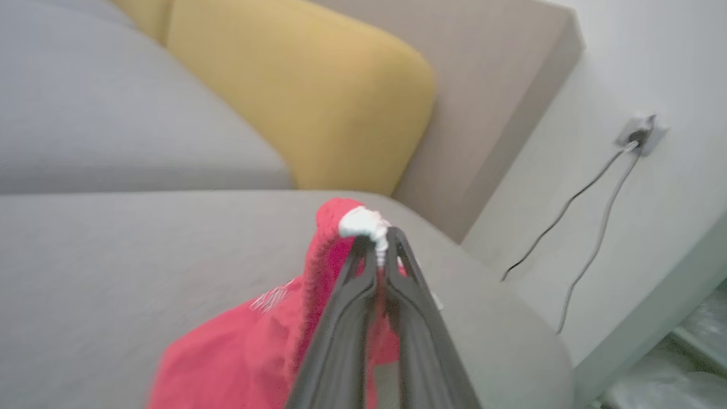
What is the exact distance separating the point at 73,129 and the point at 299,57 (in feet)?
1.581

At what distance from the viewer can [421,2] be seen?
918mm

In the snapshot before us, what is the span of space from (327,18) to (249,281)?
71.7 centimetres

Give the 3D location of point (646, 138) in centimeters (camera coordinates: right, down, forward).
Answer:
(67.9, -15.9, 69.7)

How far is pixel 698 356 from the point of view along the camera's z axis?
50.2 centimetres

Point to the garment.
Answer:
(245, 360)

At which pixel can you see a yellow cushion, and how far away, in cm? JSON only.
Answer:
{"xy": [303, 92], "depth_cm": 75.8}

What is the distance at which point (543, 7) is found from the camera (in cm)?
70.3

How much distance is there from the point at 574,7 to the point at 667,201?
0.593 metres

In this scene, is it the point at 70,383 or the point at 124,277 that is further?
the point at 124,277

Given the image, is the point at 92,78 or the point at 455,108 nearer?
the point at 92,78

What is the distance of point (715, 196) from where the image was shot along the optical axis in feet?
2.122

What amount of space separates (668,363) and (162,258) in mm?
904

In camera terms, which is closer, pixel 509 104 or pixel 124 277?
pixel 124 277

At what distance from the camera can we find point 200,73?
1100mm

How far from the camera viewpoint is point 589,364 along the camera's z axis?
76.0cm

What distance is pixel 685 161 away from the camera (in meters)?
0.685

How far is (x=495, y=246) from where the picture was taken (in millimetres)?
993

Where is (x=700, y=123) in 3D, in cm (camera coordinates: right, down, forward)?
(81.1, -19.8, 67.7)
